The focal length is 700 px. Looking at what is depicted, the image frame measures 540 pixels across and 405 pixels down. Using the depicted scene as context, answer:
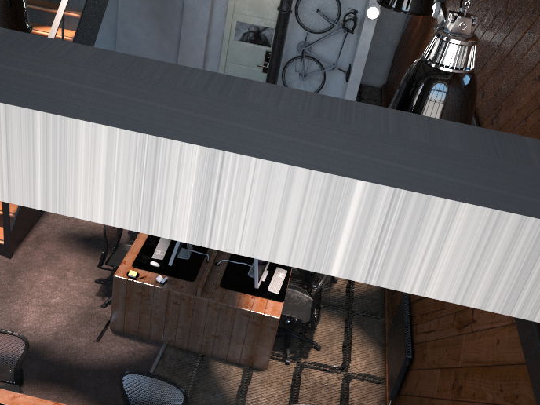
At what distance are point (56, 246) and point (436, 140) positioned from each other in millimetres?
8468

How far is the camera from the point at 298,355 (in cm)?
756

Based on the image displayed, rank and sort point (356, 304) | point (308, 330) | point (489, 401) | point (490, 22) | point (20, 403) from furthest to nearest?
point (356, 304), point (308, 330), point (490, 22), point (20, 403), point (489, 401)

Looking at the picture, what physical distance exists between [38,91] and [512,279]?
0.88ft

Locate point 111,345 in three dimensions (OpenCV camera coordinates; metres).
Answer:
(-1.66, 1.50, 7.14)

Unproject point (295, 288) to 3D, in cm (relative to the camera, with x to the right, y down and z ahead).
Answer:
(28, 95, 770)

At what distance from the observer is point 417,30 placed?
11872 millimetres

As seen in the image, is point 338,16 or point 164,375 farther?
point 338,16

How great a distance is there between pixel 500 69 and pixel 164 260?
3.75 metres

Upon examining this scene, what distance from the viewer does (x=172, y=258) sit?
7094 millimetres

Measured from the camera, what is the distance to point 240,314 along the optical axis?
22.8 feet

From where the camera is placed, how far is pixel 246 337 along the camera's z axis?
7084 mm

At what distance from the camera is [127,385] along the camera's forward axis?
18.2 ft

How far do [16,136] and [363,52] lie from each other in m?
11.1

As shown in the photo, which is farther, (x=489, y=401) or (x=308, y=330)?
(x=308, y=330)

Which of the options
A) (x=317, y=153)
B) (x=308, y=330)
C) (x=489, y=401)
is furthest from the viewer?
(x=308, y=330)

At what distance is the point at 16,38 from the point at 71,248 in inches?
329

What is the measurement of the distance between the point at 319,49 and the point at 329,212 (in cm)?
1170

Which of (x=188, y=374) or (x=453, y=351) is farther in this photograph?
(x=188, y=374)

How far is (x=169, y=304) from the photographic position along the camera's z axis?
7.04m

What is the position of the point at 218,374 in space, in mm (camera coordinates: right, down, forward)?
(-529, 1776, 7086)

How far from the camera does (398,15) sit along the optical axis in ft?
46.9

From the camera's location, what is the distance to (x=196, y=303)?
6.97 metres
